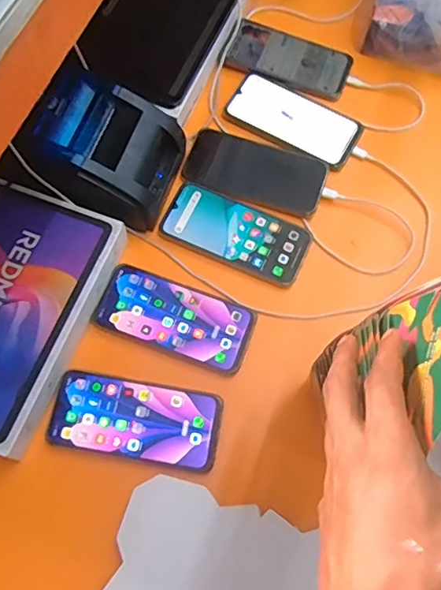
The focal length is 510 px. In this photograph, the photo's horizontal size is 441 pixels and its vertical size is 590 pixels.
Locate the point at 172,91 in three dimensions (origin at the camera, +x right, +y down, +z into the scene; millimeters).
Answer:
(-60, -250, 634)

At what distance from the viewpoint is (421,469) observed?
0.218m

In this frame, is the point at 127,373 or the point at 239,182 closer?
the point at 127,373

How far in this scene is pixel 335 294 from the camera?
0.591 meters

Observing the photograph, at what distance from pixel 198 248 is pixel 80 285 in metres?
0.143

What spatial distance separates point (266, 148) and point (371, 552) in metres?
0.533

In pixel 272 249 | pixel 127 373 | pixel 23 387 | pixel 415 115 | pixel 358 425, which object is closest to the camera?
pixel 358 425

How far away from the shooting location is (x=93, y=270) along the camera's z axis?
0.542m

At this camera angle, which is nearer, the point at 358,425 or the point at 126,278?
the point at 358,425

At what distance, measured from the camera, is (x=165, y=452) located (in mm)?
505

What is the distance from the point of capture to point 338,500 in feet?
0.754

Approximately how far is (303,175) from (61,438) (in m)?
0.417

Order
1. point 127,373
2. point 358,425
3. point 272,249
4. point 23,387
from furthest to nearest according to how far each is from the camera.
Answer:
point 272,249
point 127,373
point 23,387
point 358,425

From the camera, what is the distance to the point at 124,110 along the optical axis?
571 millimetres

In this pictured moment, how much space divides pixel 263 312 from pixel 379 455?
0.352 metres

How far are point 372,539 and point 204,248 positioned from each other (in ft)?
1.388

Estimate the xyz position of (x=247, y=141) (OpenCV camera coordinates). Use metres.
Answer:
(0.034, -0.194, 0.650)

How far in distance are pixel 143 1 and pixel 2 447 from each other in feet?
1.945

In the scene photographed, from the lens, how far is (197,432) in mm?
514

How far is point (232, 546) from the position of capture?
0.471 meters

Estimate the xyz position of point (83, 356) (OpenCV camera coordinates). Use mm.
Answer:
(-147, 66, 540)

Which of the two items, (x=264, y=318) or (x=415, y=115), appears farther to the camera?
(x=415, y=115)

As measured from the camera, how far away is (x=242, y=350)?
55.3cm
